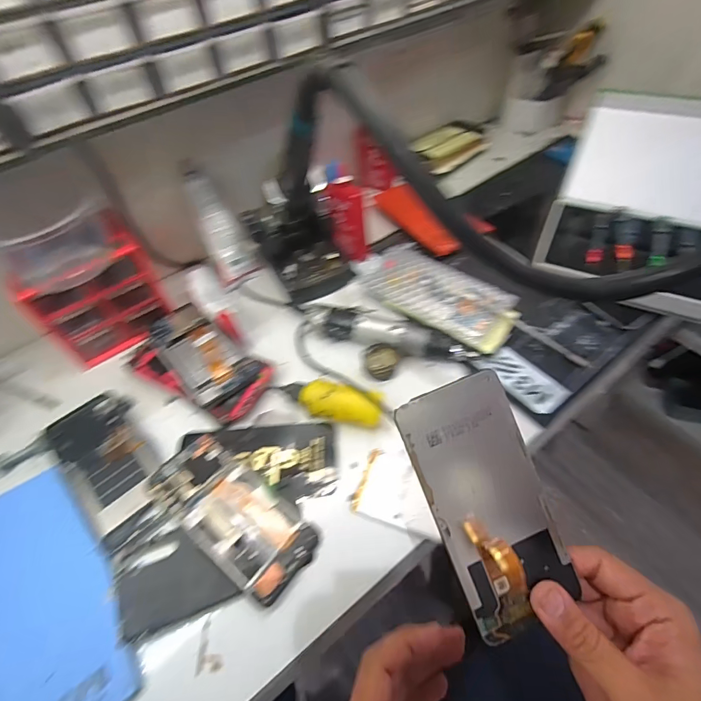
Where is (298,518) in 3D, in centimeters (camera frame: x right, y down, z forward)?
(-4.6, 15.0, 35.2)

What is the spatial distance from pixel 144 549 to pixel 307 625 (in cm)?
15.4

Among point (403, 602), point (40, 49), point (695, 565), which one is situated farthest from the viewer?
point (695, 565)

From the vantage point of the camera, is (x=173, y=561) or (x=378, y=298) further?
(x=378, y=298)

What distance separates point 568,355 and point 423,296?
171mm

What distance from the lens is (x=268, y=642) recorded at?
301mm

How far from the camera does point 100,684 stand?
28.7 cm

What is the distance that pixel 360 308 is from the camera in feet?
1.604

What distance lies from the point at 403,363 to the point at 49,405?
1.310 feet

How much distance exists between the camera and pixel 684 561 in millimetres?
968

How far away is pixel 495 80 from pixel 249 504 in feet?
2.739

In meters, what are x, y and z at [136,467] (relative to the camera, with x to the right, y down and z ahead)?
(-0.210, 0.115, 0.387)

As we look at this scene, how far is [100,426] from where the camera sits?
416mm

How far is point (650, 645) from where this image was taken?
0.222 m

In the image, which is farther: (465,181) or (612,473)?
(612,473)

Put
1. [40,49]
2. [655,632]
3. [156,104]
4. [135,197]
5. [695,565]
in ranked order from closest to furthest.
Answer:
[655,632]
[40,49]
[156,104]
[135,197]
[695,565]

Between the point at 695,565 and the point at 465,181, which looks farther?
the point at 695,565

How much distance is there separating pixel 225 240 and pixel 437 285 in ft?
0.928

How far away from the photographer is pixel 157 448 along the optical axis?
1.314ft

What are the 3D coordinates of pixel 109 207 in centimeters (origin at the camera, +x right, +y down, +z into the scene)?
(-28.1, -16.7, 46.0)

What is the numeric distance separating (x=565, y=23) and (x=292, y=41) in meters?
0.606

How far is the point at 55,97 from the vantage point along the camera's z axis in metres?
0.303

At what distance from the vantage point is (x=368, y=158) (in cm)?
62.7
